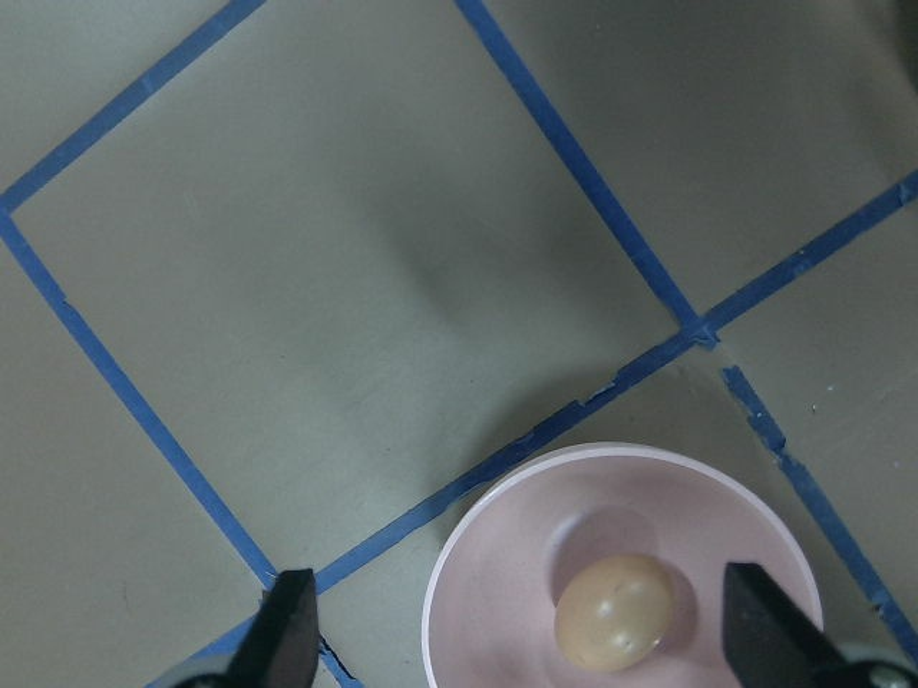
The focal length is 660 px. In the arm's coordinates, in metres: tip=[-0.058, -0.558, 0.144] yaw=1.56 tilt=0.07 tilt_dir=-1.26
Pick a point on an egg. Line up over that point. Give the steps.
Egg: at (613, 615)
Going straight down, the gripper lands at: (512, 431)
Error right in the picture ≈ 0.042 m
Error up in the picture ≈ -0.069 m
Picture right, in the arm's axes = (cos(yaw), sin(yaw)) = (cos(1.56), sin(1.56)) = (0.011, 1.000)
Picture up, in the arm's axes = (-sin(yaw), cos(yaw)) = (-1.000, 0.011)
Move = error right * picture right + error up * picture up = 0.042 * (0.011, 1.000) + (-0.069) * (-1.000, 0.011) = (0.069, 0.041) m
Target = tip + move = (-0.058, -0.558) + (0.069, 0.041) = (0.011, -0.517) m
Length of the move = sqrt(0.069^2 + 0.041^2) = 0.080 m
Lined up before moving (within 0.02 m)? 0.080 >= 0.02, so no
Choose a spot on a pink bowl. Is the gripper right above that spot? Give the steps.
Pink bowl: at (581, 505)
Going straight down, the gripper lands at: (512, 431)
Error right in the picture ≈ 0.031 m
Error up in the picture ≈ -0.033 m
Picture right, in the arm's axes = (cos(yaw), sin(yaw)) = (cos(1.56), sin(1.56)) = (0.011, 1.000)
Picture up, in the arm's axes = (-sin(yaw), cos(yaw)) = (-1.000, 0.011)
Move = error right * picture right + error up * picture up = 0.031 * (0.011, 1.000) + (-0.033) * (-1.000, 0.011) = (0.033, 0.031) m
Target = tip + move = (-0.058, -0.558) + (0.033, 0.031) = (-0.025, -0.527) m
Length of the move = sqrt(0.033^2 + 0.031^2) = 0.045 m
Lined up (within 0.02 m)? 0.045 >= 0.02, so no
